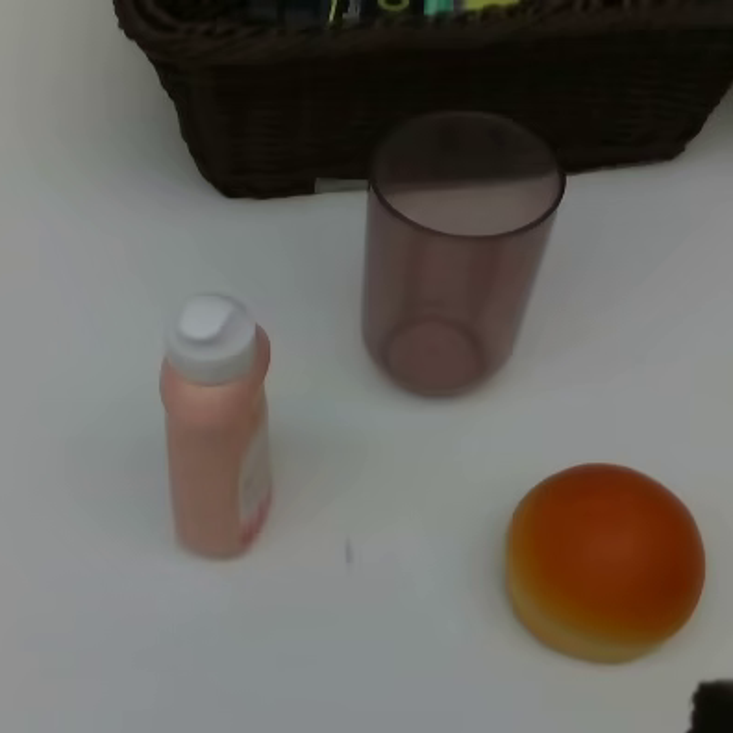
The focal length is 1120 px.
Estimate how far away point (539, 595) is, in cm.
37.8
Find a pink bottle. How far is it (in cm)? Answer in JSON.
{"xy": [217, 435], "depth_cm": 34.9}
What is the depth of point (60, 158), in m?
0.539
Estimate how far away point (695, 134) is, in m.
0.527
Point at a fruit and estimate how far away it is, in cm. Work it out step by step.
Pixel: (604, 561)
Edges: (506, 562), (706, 562)
Apparent span = 706 − 506 = 200 px
Real span ≈ 6.5 cm
Distance from the camera = focal length × real span / apparent span = 1120 × 6.5 / 200 = 36.4 cm
